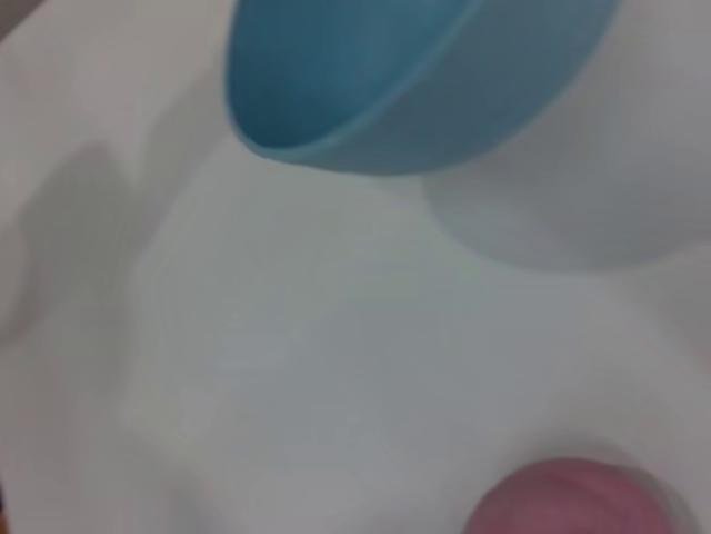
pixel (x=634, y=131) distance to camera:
271 mm
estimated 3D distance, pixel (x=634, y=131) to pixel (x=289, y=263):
160 mm
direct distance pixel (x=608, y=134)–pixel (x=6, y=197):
392 mm
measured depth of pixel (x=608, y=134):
276 mm
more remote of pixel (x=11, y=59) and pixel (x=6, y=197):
pixel (x=11, y=59)
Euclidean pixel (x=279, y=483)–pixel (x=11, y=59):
471 mm
